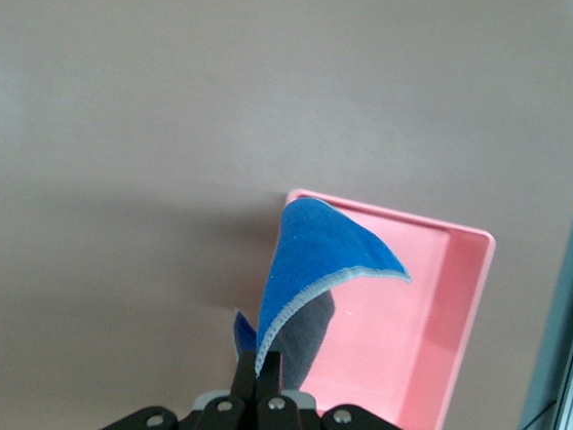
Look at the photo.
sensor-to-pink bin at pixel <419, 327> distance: 56.1 centimetres
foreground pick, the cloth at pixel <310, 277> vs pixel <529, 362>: the cloth at pixel <310, 277>
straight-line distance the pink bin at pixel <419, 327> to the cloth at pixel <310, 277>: 46.6 centimetres
